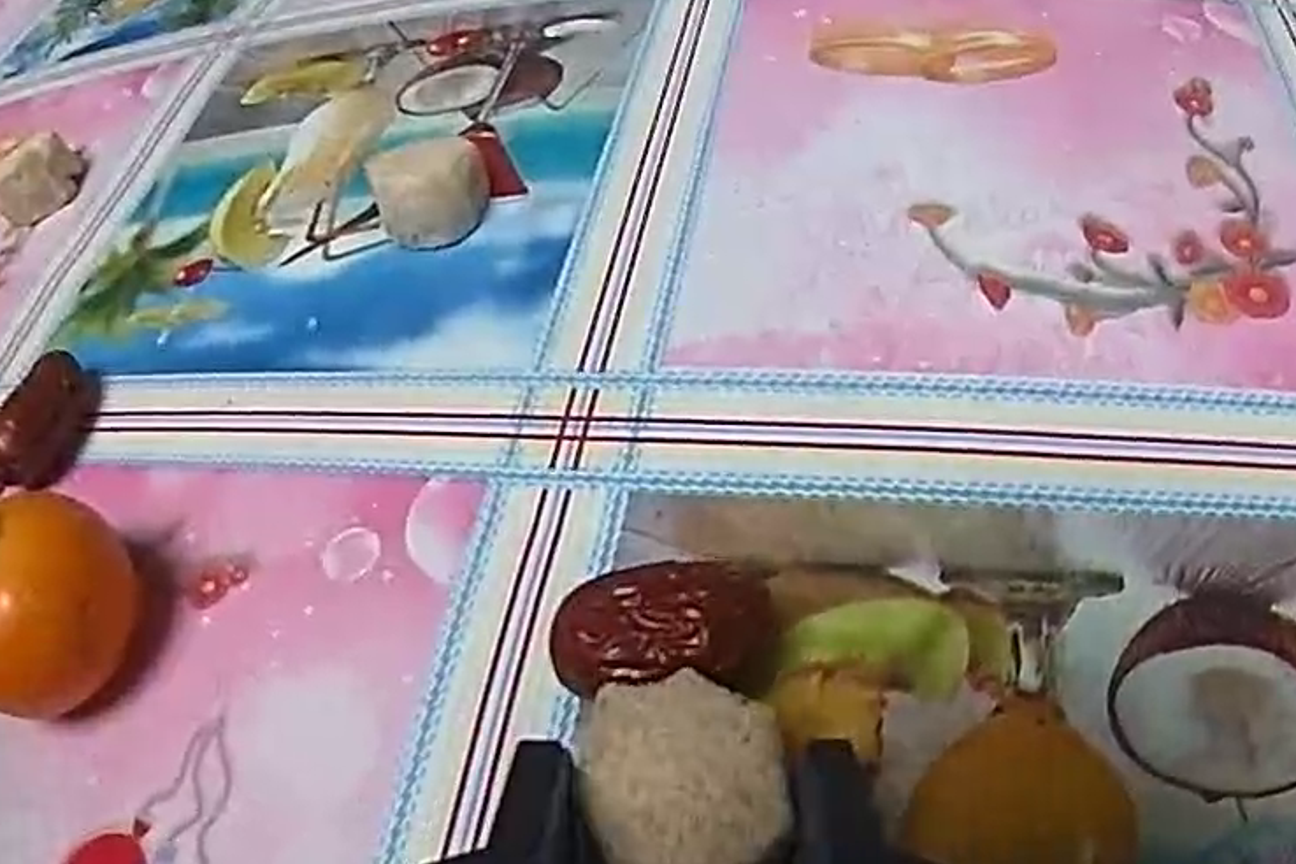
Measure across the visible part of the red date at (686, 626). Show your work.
True size ≈ 2.9 cm
Opposite edges: (549, 633), (777, 623)
Apparent size = sqrt((777 - 549)^2 + (633 - 623)^2) = 228 px
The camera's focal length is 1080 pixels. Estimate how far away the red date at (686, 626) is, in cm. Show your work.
Distance = focal length * true size / apparent size = 1080 * 2.9 / 228 = 13.7 cm
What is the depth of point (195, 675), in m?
0.153
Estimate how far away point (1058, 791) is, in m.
0.123
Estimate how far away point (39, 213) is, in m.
0.245
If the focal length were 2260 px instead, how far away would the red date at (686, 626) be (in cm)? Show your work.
Distance = focal length * true size / apparent size = 2260 * 2.9 / 228 = 28.7 cm
